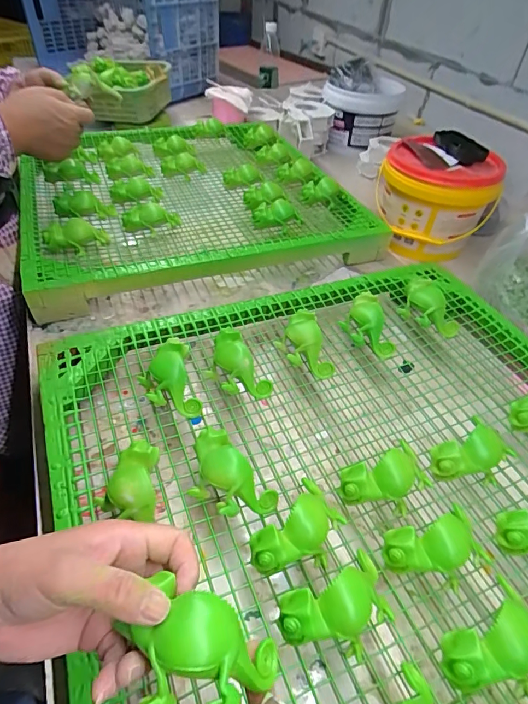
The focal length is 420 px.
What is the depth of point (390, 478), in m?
0.38
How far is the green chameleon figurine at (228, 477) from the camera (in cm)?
39.7
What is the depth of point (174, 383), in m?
0.45
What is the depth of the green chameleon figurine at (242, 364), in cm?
49.4
